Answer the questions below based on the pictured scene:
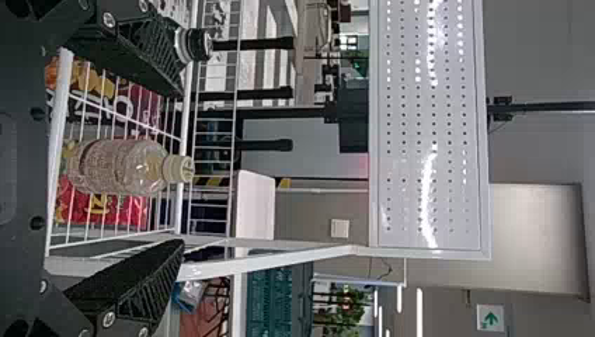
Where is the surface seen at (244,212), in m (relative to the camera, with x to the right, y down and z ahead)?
(-0.238, 0.190, 1.270)

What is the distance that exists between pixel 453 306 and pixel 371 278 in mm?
1661

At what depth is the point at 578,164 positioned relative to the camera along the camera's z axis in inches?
79.28

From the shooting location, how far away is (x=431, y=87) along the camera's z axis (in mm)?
519

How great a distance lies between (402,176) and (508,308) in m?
3.052

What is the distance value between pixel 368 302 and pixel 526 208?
1.885 meters

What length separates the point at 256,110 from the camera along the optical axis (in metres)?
1.525

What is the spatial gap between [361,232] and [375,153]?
167.8cm

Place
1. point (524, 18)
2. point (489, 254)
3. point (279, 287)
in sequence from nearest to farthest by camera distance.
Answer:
point (489, 254) < point (279, 287) < point (524, 18)

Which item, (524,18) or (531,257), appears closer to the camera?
(531,257)

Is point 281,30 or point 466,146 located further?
point 281,30

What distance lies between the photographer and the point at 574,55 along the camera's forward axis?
2.182m

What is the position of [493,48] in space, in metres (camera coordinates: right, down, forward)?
(1.972, -1.225, 3.114)

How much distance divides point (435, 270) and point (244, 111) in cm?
159.3

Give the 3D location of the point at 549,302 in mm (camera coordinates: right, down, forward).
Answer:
(2183, 1195, 2668)

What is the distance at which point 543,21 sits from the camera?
2.493 metres

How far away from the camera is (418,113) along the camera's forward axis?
0.514 metres

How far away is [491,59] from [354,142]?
8.353 ft

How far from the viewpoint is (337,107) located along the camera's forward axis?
1.463 meters

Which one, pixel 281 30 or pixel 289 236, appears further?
pixel 281 30

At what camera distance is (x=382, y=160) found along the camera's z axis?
50.6cm

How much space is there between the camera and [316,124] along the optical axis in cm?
226.4

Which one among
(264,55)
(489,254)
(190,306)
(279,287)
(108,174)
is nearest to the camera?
(108,174)
